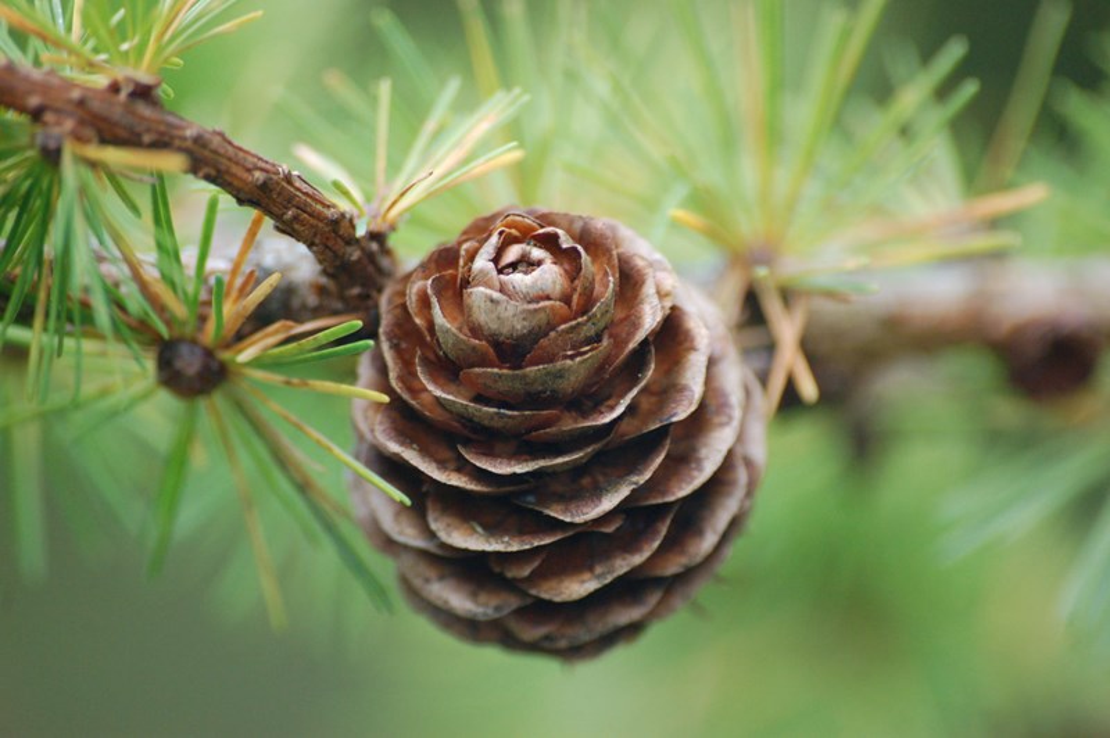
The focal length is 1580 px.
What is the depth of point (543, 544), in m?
0.094
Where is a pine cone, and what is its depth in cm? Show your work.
Position in the image: (554, 434)
Endpoints: (533, 210), (579, 655)
Apparent size = sqrt((579 - 533)^2 + (655 - 210)^2) = 447 px
Physical size: about 2.7 cm
Distance from the camera = focal length * physical size / apparent size = 1580 * 2.7 / 447 = 9.5 cm
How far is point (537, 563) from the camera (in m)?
0.095
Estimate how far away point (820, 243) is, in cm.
12.5
